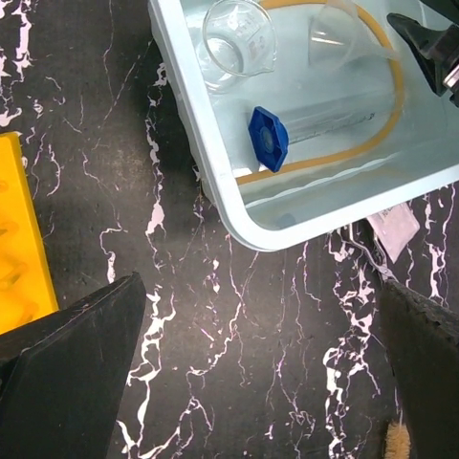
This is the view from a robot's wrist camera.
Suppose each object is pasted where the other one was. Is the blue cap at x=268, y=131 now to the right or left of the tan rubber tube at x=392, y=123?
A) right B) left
A) right

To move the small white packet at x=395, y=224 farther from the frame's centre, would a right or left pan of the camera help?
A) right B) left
B) left

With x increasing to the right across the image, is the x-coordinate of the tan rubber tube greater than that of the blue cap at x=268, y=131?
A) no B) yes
B) yes

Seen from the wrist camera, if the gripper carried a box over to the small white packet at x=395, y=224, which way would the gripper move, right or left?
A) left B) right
B) right

